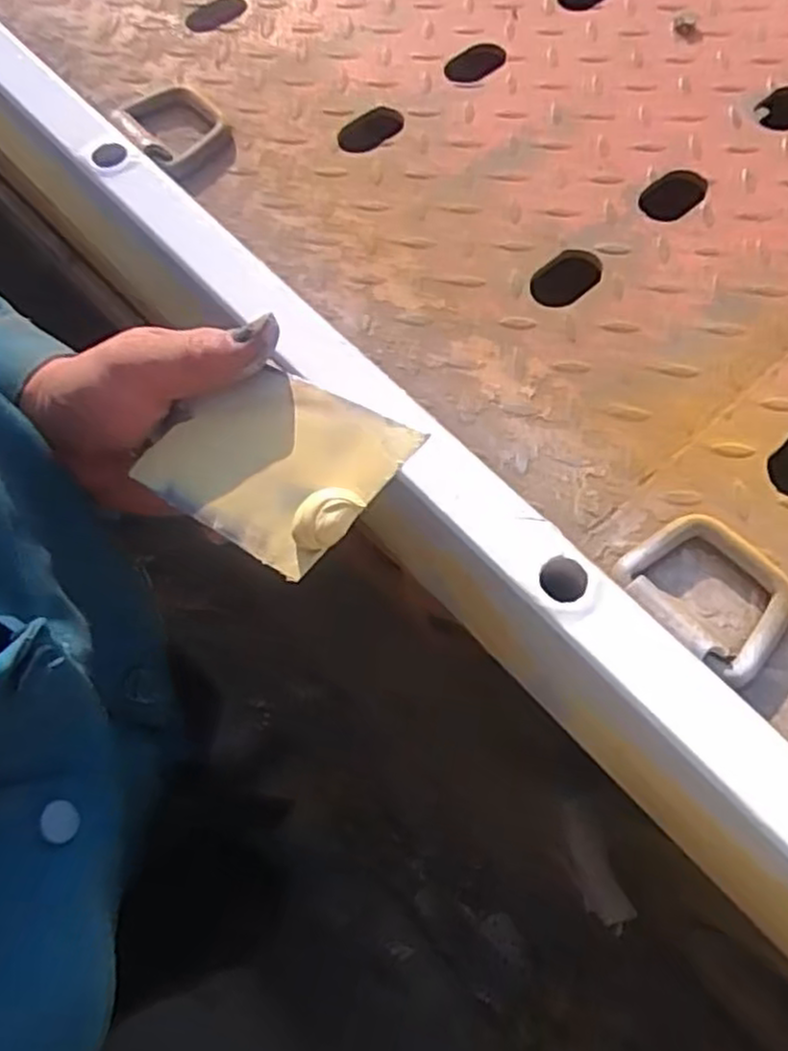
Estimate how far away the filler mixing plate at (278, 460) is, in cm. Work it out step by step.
Endpoints: (178, 408), (353, 524)
True size ≈ 8.8 cm
Size in the image = √((353 − 178)² + (524 − 408)²) = 210 px
Focal length ≈ 750 px
Distance from the camera = focal length × true size ÷ size in the image = 750 × 8.8 ÷ 210 = 31.4 cm
